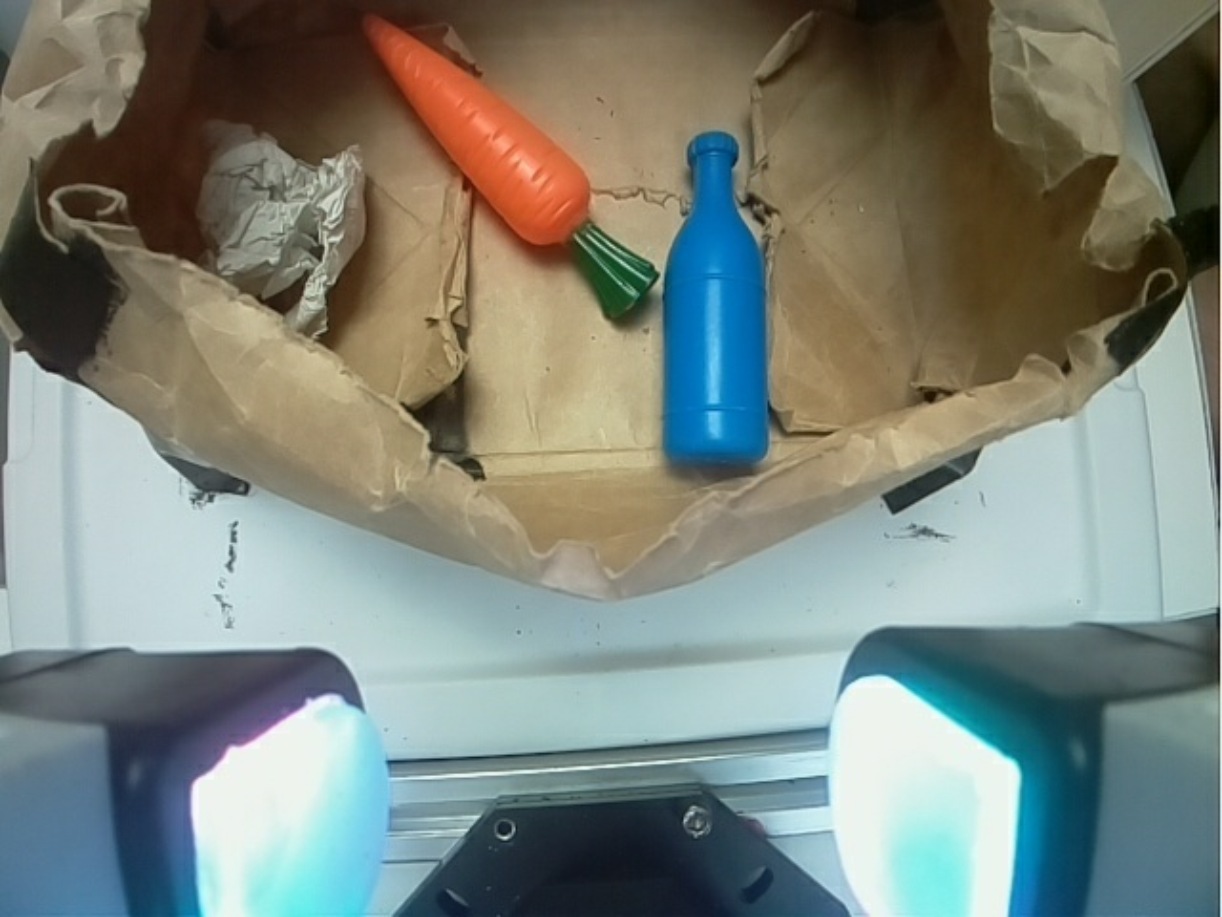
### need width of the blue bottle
~32mm.

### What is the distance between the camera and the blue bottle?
~191mm.

